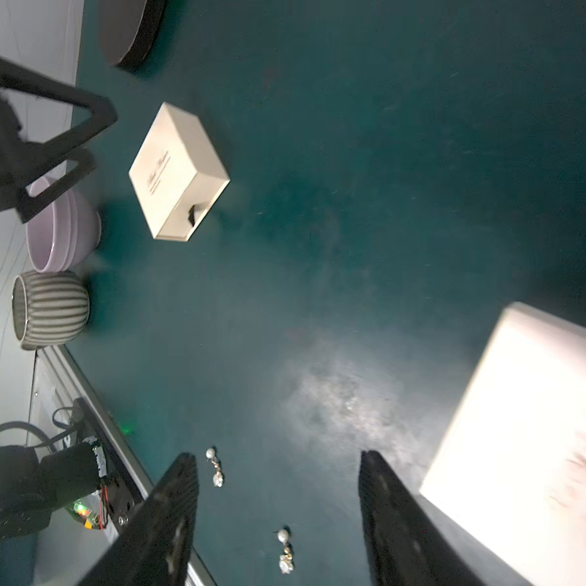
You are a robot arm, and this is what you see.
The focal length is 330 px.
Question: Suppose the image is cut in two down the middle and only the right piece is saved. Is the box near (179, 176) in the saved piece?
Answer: no

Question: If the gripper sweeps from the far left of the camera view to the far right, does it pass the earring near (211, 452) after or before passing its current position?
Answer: before

